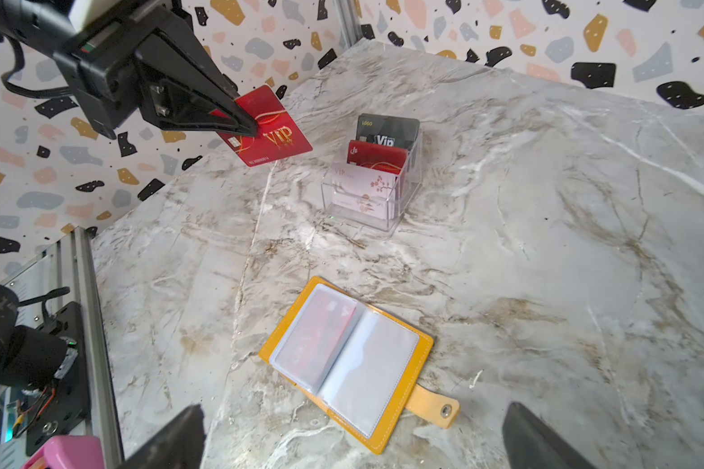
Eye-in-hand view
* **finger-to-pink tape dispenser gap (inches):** 14.2
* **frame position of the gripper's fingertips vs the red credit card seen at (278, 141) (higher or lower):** lower
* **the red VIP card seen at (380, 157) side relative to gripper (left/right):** right
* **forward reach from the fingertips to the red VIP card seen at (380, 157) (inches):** 12.7
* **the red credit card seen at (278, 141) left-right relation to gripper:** left
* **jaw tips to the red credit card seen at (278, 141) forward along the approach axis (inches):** 7.4
